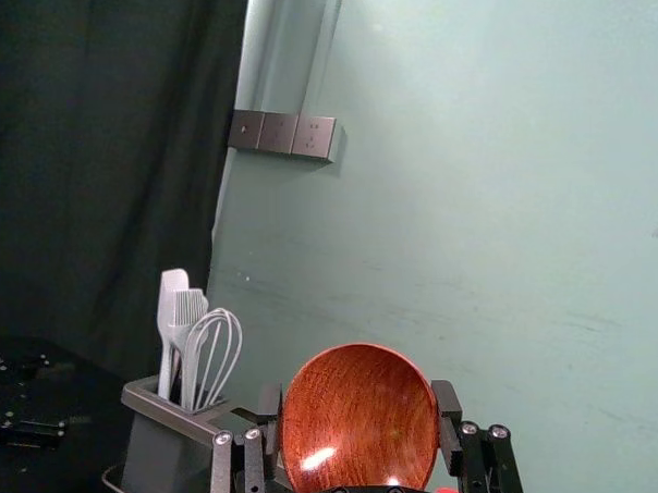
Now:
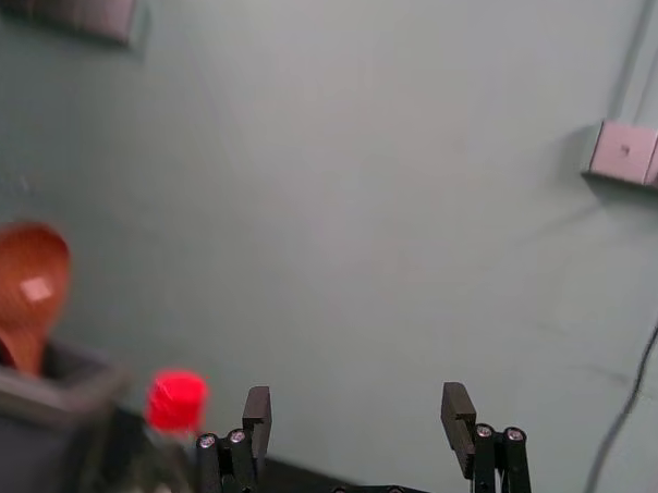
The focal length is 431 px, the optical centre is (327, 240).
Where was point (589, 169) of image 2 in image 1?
out of view
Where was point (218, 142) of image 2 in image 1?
[408, 236]
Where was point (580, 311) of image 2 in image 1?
out of view
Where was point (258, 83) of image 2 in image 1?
[443, 180]
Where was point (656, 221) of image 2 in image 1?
out of view
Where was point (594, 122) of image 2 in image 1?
out of view
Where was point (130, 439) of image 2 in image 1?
out of view
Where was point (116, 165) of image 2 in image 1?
[319, 261]
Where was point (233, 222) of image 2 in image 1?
[425, 309]
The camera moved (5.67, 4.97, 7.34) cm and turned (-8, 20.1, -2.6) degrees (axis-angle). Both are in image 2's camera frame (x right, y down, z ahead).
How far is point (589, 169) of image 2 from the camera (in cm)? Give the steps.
Same point in image 1: out of view, so can't triangulate
Depth ≈ 68.3 cm
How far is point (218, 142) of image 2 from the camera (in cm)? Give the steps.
Same point in image 1: (408, 236)
Lens distortion: small
Corrected for the turn = (408, 236) rotated by (8, -20.1, 2.6) degrees = (257, 175)
Parallax in x = 257 − 218 = 39 px
Pixels from centre = 257 − 327 = -70 px
Depth = (focal length × move right − pixels from centre × move ahead) ÷ parallax = (431 × 5.67 − (-70) × 7.34) ÷ 39 = (2443.77 − (-513.8)) ÷ 39 = 2957.57 ÷ 39 = 75.8 cm
